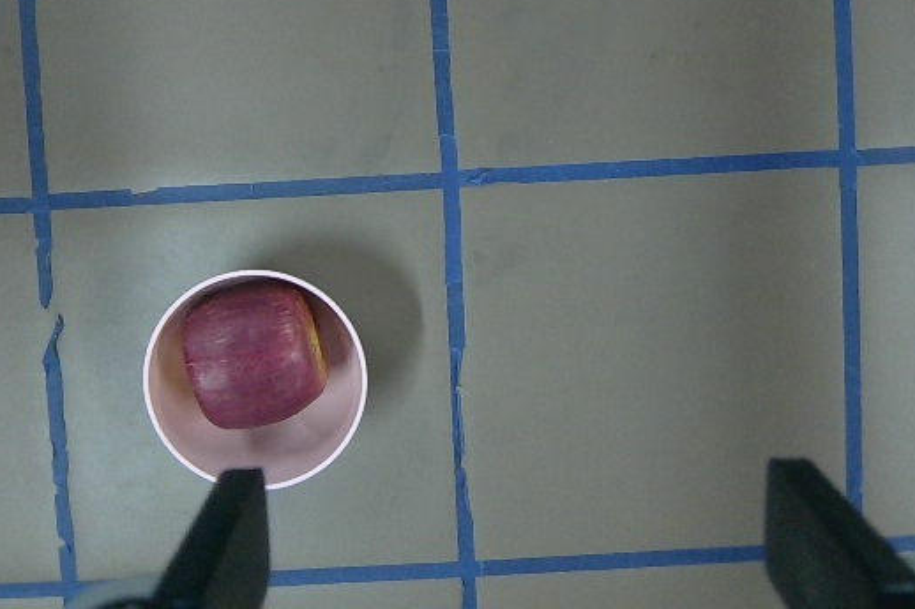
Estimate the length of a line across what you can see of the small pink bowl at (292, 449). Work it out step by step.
Real span ≈ 12.1 cm
Opposite edges: (143, 379), (366, 379)
Apparent span = 366 - 143 = 223 px
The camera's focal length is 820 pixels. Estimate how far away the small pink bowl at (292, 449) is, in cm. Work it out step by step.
Distance = focal length * real span / apparent span = 820 * 12.1 / 223 = 44.5 cm
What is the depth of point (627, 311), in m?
0.489
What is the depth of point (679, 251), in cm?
48.7
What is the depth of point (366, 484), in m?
0.498
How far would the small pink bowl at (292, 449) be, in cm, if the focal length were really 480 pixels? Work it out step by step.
Distance = focal length * real span / apparent span = 480 * 12.1 / 223 = 26.0 cm
